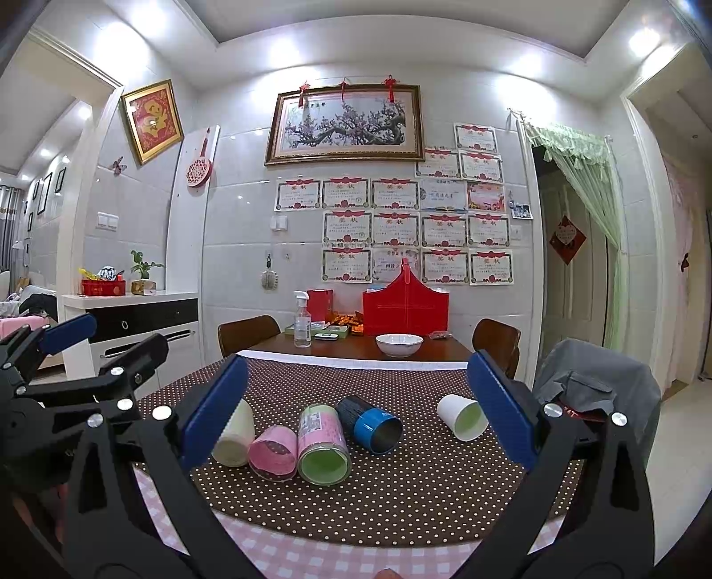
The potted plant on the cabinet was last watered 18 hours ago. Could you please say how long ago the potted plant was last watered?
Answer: 18 hours ago
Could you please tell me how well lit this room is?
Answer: Brightly lit
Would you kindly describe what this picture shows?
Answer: A wide-angle view of a home dining area shows several cups and containers lying on a polka-dot tablecloth, with certificates and a framed tree picture on the wall behind and black gripper parts in the foreground.
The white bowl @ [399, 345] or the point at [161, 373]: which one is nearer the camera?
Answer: The white bowl @ [399, 345].
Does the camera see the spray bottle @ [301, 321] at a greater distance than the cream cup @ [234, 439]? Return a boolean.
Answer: True
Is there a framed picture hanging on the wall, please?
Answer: Yes, there is
